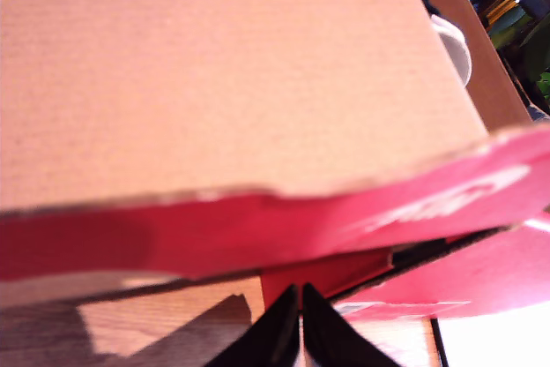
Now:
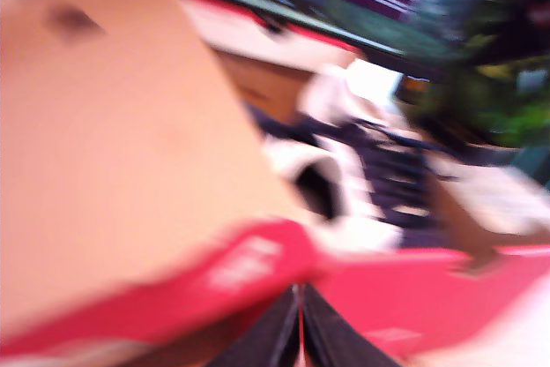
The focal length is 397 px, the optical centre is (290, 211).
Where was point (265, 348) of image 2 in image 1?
on the gripper
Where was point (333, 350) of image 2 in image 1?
on the gripper
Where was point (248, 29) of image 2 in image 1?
out of view
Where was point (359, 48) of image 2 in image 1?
out of view
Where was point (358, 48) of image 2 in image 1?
out of view
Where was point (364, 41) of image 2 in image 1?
out of view
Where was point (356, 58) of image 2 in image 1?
out of view
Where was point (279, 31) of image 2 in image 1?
out of view
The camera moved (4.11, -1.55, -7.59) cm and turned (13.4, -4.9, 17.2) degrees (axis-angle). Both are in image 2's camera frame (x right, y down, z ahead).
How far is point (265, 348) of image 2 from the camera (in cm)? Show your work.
Match in image 1: it moves with the camera, so can't triangulate
Depth ≈ 8.9 cm
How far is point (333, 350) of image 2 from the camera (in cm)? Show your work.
Match in image 1: it moves with the camera, so can't triangulate
Depth ≈ 8.8 cm
